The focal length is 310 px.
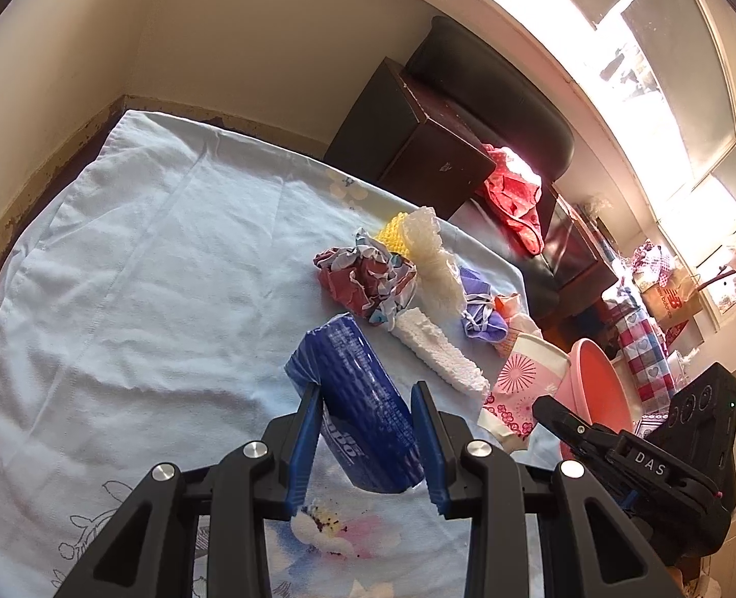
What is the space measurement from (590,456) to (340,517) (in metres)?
0.156

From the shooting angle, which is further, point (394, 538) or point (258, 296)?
point (258, 296)

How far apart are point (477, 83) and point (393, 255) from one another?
98.2 centimetres

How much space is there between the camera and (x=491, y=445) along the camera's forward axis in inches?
3.01

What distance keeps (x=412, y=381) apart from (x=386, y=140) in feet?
1.762

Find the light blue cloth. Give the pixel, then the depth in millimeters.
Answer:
(140, 283), 160 millimeters

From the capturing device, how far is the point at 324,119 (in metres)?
1.112

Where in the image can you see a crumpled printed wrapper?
(366,280)

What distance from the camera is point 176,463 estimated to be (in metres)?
0.120

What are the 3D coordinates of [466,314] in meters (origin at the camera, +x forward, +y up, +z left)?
(0.293, -0.015, -0.094)

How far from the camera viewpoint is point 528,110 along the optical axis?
0.903 m

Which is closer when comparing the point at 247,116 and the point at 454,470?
the point at 454,470

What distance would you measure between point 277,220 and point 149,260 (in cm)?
11.1

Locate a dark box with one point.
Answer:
[413,135]

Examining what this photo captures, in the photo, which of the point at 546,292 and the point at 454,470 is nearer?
the point at 454,470

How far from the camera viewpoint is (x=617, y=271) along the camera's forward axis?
1.276 m

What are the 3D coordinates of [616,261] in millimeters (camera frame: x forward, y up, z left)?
(1295, 220, -1330)

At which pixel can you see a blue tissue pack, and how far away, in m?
[354,396], 0.113 m

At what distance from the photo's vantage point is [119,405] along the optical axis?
0.118m

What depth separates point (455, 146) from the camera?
0.516m

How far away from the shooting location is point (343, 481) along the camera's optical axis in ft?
0.528
